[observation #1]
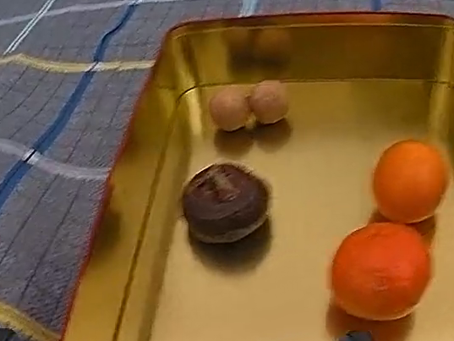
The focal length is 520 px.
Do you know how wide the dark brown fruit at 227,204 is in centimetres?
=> 3.9 centimetres
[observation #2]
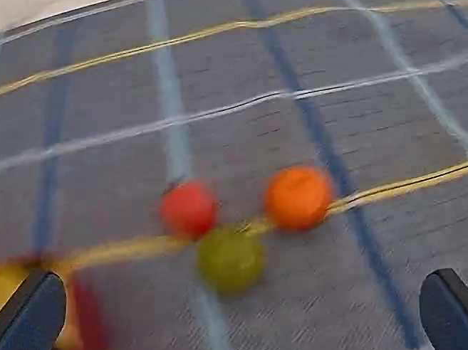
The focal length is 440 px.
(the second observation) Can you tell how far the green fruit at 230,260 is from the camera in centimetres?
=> 22.5 centimetres
